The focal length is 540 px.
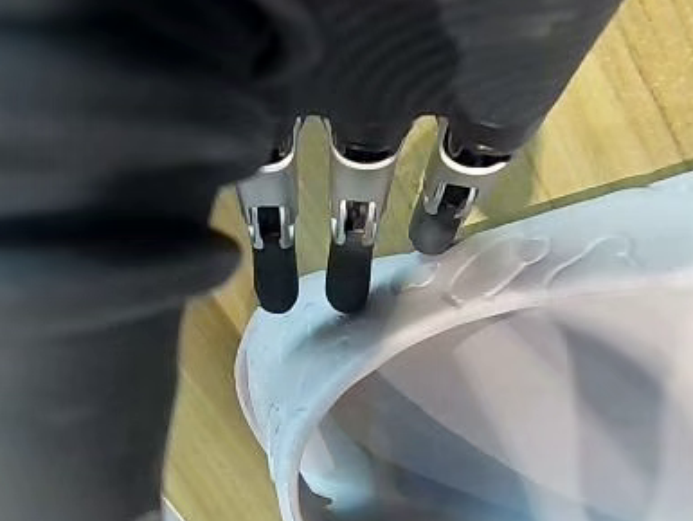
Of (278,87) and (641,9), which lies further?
(641,9)

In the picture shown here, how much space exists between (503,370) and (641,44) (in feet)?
0.46

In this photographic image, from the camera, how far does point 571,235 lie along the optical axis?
137mm

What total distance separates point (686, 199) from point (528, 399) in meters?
0.07

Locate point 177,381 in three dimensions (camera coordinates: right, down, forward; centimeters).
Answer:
(-2.2, 1.5, 6.7)

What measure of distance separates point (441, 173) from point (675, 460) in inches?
4.12

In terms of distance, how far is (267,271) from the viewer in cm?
15.8

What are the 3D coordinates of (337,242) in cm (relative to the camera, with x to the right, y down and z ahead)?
(-0.3, -0.5, 14.7)

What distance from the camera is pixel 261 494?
0.26 m

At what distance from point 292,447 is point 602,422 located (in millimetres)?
87

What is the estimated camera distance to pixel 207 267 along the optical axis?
5.8 centimetres

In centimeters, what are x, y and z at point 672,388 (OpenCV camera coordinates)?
(8.7, 3.5, 14.7)

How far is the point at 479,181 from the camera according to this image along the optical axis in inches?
5.08

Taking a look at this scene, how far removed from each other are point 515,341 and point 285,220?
0.250 ft

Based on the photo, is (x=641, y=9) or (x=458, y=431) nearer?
(x=458, y=431)

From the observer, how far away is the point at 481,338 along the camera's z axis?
16.4cm

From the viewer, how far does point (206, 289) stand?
6.0 cm

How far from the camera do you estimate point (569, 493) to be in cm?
14.7

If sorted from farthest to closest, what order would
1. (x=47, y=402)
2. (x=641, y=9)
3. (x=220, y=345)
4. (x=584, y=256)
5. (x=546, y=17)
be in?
(x=220, y=345), (x=641, y=9), (x=584, y=256), (x=546, y=17), (x=47, y=402)

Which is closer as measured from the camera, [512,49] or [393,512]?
[512,49]

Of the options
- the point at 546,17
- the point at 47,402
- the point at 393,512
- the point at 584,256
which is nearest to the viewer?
the point at 47,402

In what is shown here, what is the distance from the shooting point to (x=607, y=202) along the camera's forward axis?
0.15 meters
